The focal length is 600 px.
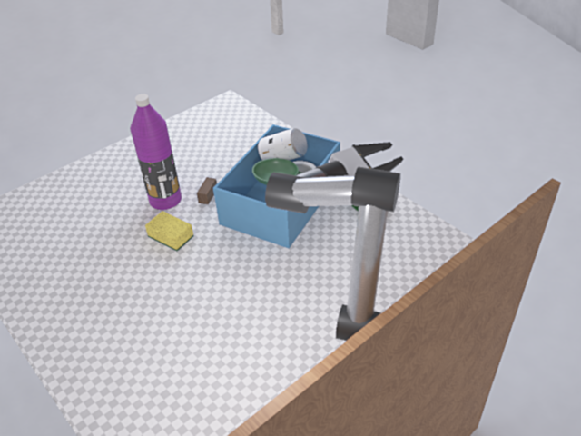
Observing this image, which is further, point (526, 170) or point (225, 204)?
point (526, 170)

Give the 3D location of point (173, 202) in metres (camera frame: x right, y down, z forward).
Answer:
(-0.304, -0.041, 1.573)

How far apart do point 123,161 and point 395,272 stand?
0.855 m

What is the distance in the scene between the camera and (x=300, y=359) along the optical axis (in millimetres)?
1221

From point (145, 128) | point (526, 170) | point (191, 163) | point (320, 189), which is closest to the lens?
point (320, 189)

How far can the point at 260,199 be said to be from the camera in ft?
5.213

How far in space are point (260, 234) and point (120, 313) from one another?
376mm

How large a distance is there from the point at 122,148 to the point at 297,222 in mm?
652

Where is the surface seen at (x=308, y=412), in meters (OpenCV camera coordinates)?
(0.027, 0.300, 0.931)

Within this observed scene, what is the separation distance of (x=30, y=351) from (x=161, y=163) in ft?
1.699

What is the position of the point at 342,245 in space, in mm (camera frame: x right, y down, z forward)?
(126, 67, 1455)

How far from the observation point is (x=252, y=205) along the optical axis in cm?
141.7

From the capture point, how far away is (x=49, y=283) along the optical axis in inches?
55.09

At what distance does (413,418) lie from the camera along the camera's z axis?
133.4 centimetres

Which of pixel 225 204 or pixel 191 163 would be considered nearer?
pixel 225 204

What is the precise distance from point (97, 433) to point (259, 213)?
58.5cm

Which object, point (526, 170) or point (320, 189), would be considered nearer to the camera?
point (320, 189)

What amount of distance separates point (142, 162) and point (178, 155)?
277mm

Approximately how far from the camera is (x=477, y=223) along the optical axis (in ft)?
8.294

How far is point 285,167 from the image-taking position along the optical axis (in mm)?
1535

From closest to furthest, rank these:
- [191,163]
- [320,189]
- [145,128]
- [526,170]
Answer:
[320,189] → [145,128] → [191,163] → [526,170]

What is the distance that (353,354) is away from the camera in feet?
3.073

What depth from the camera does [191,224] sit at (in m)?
1.471
